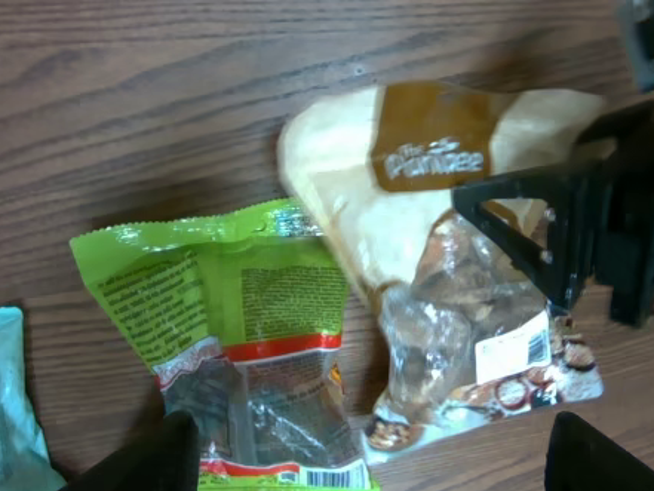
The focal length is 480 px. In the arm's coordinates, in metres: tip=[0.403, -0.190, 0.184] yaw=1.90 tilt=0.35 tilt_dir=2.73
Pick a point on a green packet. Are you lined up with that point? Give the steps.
Green packet: pixel (218, 288)
Going straight down, the gripper lands at: (290, 271)
Offset right in the picture ≈ -0.036 m
Offset up in the picture ≈ -0.007 m
Picture right, in the arm's axes = (cos(yaw), sin(yaw)) = (cos(1.90), sin(1.90)) = (-0.323, 0.946)
Picture up, in the arm's axes = (-sin(yaw), cos(yaw)) = (-0.946, -0.323)
Move = offset right · picture right + offset up · picture up = -0.036 · (-0.323, 0.946) + (-0.007) · (-0.946, -0.323) = (0.018, -0.032) m
New position = tip + move = (0.403, -0.190) + (0.018, -0.032) = (0.421, -0.222) m
Distance to move = √(0.018² + (-0.032)²) = 0.037 m
Lined up (within 0.02 m)? 0.037 ≥ 0.02, so no
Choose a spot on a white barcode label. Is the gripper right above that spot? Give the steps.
White barcode label: pixel (515, 350)
Going straight down, the gripper lands at: (290, 271)
Offset right in the picture ≈ 0.129 m
Offset up in the picture ≈ -0.050 m
Picture right, in the arm's axes = (cos(yaw), sin(yaw)) = (cos(1.90), sin(1.90)) = (-0.323, 0.946)
Picture up, in the arm's axes = (-sin(yaw), cos(yaw)) = (-0.946, -0.323)
Move = offset right · picture right + offset up · picture up = 0.129 · (-0.323, 0.946) + (-0.050) · (-0.946, -0.323) = (0.006, 0.138) m
New position = tip + move = (0.403, -0.190) + (0.006, 0.138) = (0.409, -0.052) m
Distance to move = √(0.006² + 0.138²) = 0.138 m
Lined up (within 0.02 m)? 0.138 ≥ 0.02, so no
